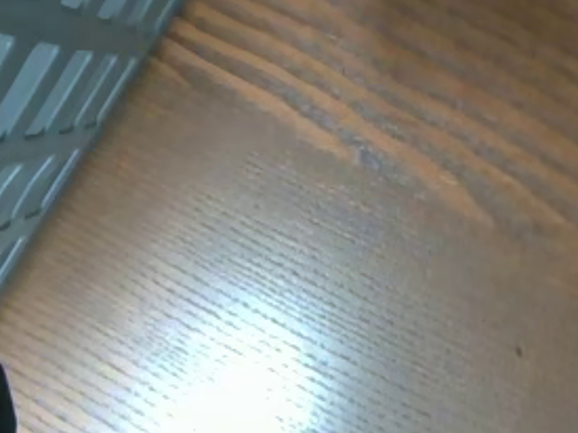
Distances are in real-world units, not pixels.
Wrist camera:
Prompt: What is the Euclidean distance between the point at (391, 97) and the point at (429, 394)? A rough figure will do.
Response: About 12 cm, straight-line.

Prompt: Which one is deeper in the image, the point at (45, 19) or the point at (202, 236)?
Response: Looks like the point at (202, 236).

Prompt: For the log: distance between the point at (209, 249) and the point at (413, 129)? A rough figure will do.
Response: Estimated: 10 cm.

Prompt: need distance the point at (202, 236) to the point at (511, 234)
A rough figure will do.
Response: 12 cm or so.

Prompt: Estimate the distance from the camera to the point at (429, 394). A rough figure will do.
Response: Maybe 28 cm.

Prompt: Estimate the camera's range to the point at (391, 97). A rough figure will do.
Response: The point at (391, 97) sits about 27 cm away.

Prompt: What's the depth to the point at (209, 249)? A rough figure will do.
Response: About 29 cm from the camera.

